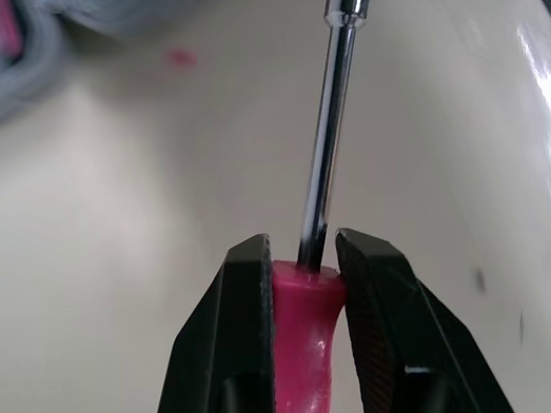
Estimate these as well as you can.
viewer distance to the screwdriver at pixel (301, 314): 0.09 m
depth to the surface at (157, 130): 0.15 m
the surface at (354, 318) vs the surface at (430, 80) farther: the surface at (430, 80)
depth at the surface at (192, 262): 0.15 m
the surface at (517, 227) camera range: 0.14 m
the surface at (306, 345) distance from lens: 0.09 m
the surface at (150, 103) depth from viewpoint: 0.15 m
3D dist the screwdriver at pixel (301, 314) to the surface at (157, 130): 0.09 m
